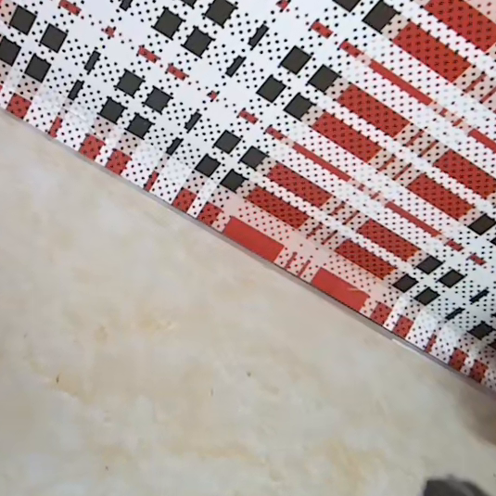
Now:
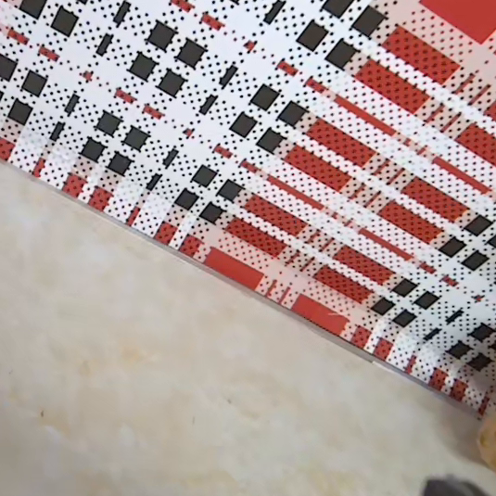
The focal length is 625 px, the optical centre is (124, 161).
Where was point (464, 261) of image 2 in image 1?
[494, 240]
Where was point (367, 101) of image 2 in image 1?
[404, 67]
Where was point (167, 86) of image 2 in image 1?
[193, 45]
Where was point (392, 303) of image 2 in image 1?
[415, 280]
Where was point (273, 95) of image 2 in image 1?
[304, 57]
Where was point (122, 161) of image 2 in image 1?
[142, 124]
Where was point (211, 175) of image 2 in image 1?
[234, 141]
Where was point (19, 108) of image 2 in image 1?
[37, 64]
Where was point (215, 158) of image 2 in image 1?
[239, 124]
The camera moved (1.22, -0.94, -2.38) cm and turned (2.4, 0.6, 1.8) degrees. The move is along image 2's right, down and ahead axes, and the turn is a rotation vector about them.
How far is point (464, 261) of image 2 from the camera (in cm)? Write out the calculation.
Same point in image 1: (494, 240)
Lens distortion: small, but non-square pixels can throw off triangulation
Depth by eye ~ 65.5 cm
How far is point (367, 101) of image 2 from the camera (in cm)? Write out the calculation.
Same point in image 1: (404, 67)
Lens distortion: small, but non-square pixels can throw off triangulation
Depth by eye ~ 56.6 cm
